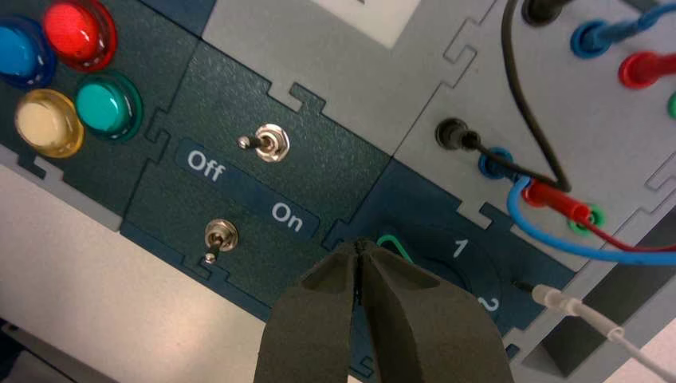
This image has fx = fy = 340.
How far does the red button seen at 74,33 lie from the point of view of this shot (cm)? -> 14.5 centimeters
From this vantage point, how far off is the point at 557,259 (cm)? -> 15.3 centimeters
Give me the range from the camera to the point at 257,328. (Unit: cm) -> 28.7 centimeters
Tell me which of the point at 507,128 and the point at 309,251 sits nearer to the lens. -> The point at 507,128
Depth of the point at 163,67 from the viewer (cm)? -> 15.4 centimeters
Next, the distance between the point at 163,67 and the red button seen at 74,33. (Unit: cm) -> 3.7 centimeters
